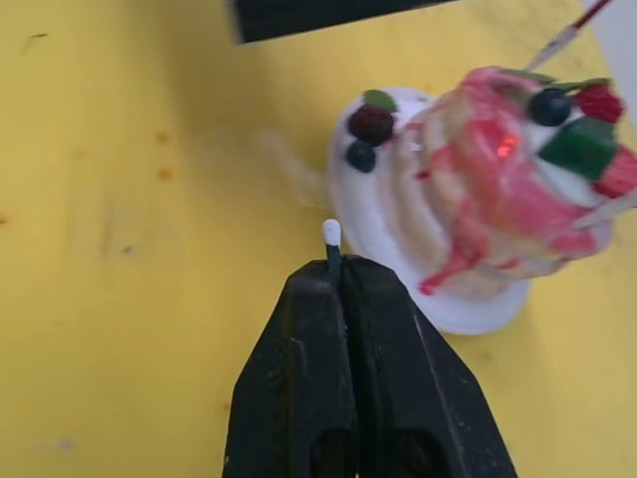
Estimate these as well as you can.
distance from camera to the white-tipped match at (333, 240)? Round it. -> I'd estimate 10 centimetres.
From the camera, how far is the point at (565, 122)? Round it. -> It's roughly 18 centimetres from the lens.
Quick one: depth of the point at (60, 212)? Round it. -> 15 centimetres, roughly.
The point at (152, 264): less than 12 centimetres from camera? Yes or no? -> no
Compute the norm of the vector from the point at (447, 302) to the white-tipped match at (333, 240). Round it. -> That's roughly 12 centimetres.
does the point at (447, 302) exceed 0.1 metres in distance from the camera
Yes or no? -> yes
